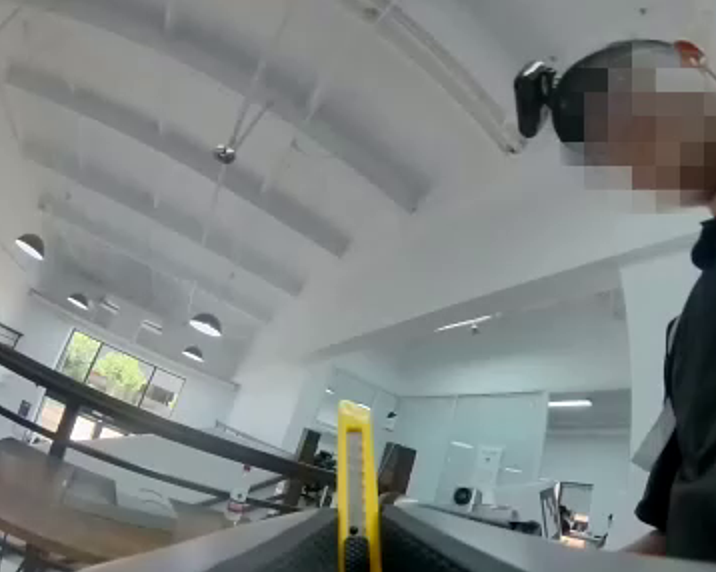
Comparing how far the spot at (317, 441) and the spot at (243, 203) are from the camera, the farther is the spot at (243, 203).
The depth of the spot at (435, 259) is two hundred fifty-six centimetres.
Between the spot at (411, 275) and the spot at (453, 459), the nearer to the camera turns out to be the spot at (411, 275).
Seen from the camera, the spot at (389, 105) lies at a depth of two hundred seventy-four centimetres.
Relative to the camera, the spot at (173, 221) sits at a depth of four hundred ninety-one centimetres.
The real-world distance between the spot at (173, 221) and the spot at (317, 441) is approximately four hundred forty-three centimetres.
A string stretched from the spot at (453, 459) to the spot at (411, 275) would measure two hundred sixty-nine centimetres.
